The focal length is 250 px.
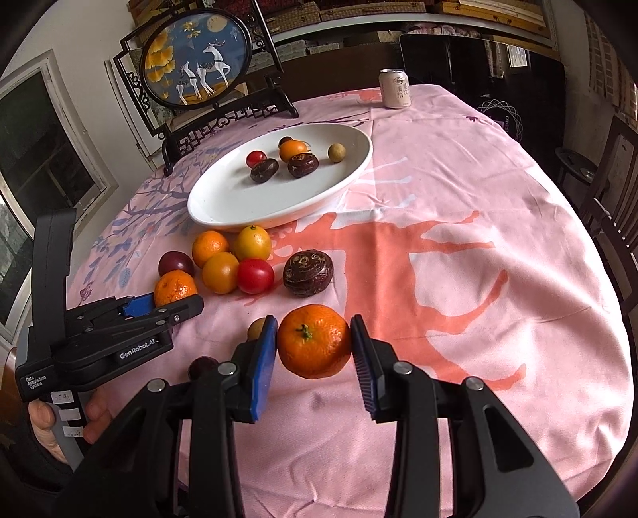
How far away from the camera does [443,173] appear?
248 millimetres

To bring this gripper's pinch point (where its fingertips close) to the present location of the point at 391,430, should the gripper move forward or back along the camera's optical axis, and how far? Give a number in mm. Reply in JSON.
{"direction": "back", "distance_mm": 20}

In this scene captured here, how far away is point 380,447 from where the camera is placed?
103 millimetres

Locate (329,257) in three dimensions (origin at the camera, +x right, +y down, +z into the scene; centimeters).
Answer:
(1.2, -0.2, 19.7)

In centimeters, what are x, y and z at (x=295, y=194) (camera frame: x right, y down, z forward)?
(-2.4, -7.8, 28.4)

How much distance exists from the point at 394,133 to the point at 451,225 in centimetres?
23.4

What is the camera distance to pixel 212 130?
57.5 cm

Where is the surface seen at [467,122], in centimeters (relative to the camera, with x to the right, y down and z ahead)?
(26.7, -24.2, 31.9)

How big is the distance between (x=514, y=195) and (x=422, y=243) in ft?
0.458

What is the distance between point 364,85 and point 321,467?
1.348 metres

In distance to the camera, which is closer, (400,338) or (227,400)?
(227,400)

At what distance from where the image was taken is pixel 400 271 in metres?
0.184

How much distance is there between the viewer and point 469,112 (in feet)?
1.124

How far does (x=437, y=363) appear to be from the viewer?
12.9cm

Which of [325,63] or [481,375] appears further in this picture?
[325,63]

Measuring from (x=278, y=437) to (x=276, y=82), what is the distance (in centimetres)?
71.8

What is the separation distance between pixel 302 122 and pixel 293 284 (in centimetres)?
44.3

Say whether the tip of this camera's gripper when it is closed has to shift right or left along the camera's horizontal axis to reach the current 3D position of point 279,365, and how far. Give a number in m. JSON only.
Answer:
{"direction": "left", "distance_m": 0.027}

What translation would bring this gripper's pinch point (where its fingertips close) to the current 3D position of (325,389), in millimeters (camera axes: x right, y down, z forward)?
(5, 40, 2)

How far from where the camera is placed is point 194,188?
31.8cm

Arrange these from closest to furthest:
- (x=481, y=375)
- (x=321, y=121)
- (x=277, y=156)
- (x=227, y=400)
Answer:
(x=227, y=400) < (x=481, y=375) < (x=277, y=156) < (x=321, y=121)

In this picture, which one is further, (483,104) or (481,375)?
(483,104)

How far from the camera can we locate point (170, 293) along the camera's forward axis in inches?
7.37

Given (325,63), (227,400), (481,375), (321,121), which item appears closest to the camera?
(227,400)

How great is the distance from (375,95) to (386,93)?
0.475 ft

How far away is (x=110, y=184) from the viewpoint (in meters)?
1.049

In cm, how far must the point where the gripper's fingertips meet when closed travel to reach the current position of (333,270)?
8.2
